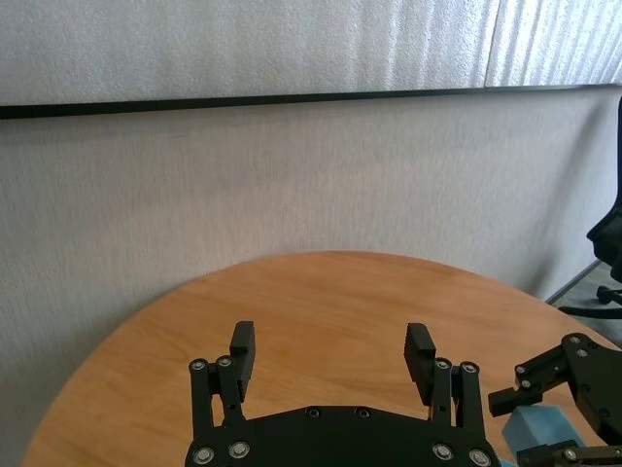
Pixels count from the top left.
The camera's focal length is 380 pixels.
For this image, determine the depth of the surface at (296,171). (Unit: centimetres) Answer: Close to 61.1 centimetres.
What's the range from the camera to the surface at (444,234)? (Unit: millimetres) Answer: 979 millimetres.
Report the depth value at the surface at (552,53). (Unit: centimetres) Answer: It's about 97.3 centimetres away.
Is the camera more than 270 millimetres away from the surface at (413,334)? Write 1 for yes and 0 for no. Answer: 0
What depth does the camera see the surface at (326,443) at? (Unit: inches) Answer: It's roughly 3.9 inches from the lens.
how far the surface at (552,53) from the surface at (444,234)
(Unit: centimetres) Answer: Around 54.3 centimetres.
